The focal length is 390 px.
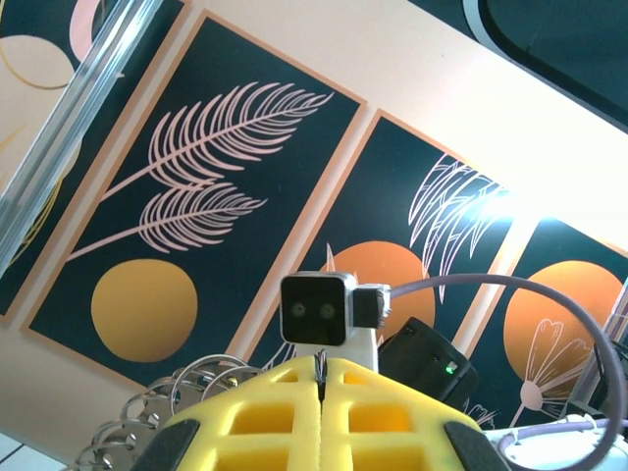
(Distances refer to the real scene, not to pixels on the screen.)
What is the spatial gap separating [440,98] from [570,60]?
194.9 centimetres

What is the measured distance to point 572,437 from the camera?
35.6cm

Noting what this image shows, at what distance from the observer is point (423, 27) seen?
0.69 m

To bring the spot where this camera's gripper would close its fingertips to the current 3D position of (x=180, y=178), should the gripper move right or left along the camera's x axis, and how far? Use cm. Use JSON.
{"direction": "left", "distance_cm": 22.8}

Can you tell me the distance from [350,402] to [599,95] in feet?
8.78

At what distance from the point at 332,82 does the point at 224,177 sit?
0.25 metres

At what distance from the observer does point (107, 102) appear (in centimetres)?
65.7

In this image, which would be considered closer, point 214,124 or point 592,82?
point 214,124

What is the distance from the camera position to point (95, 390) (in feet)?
2.13

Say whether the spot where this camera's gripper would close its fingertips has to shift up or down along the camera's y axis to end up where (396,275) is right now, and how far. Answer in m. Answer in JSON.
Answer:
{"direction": "down", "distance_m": 0.033}

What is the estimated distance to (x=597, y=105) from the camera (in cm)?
209.8

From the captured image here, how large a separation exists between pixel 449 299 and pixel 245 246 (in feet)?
1.24

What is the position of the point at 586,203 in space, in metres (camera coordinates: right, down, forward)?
(0.509, -0.063, 0.714)

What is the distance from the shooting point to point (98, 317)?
2.151 ft

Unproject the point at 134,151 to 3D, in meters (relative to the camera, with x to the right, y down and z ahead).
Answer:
(-0.303, -0.147, 0.661)

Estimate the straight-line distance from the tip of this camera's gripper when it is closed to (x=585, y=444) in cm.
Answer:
38.8

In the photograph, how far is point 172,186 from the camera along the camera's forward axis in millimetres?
665

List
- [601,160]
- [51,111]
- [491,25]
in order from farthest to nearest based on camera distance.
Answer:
[491,25]
[601,160]
[51,111]

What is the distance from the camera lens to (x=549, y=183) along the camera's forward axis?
70.9cm

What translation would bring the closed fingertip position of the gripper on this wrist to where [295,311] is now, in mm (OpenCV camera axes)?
(-11, 10, 140)

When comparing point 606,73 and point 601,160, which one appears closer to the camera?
point 601,160

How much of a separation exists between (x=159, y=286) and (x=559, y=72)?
7.731 ft

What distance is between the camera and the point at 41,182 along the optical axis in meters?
0.63

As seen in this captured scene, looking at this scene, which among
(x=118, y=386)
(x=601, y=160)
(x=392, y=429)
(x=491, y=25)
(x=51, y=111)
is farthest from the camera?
(x=491, y=25)

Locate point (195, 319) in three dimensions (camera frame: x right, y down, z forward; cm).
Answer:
(-20.0, 14.1, 66.8)

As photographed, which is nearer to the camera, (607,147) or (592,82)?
(607,147)

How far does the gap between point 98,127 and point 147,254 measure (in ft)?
0.76
